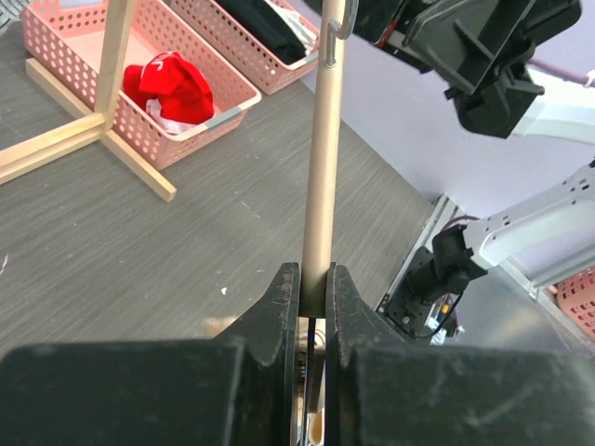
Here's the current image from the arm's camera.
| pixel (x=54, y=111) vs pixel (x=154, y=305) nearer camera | Pixel (x=154, y=305). |
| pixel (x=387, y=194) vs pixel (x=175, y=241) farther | Pixel (x=387, y=194). |
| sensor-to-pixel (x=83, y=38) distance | 25.8 inches. |
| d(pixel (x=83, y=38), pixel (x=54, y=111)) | 6.6 inches. |
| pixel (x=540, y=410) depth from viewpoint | 1.2 inches. |
